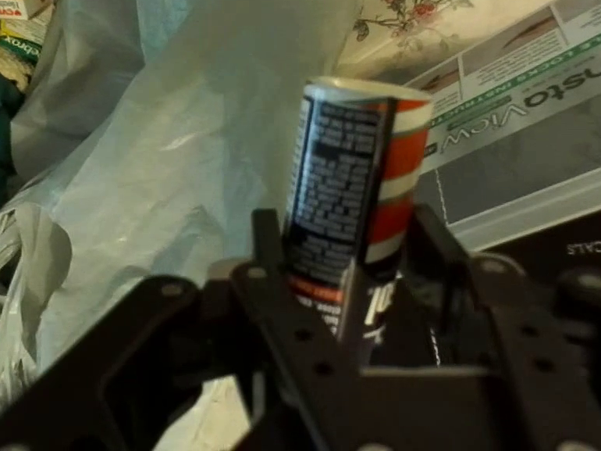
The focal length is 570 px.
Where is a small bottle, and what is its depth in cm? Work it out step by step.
Pixel: (338, 162)
Edges: (286, 207), (405, 230)
Size in the image = √((405 - 286)² + (230 - 207)²) = 121 px
Physical size ≈ 3.1 cm
Distance from the camera = focal length × physical size / size in the image = 570 × 3.1 / 121 = 14.6 cm
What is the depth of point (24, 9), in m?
0.412
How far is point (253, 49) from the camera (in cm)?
29.4
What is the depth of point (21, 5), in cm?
41.0
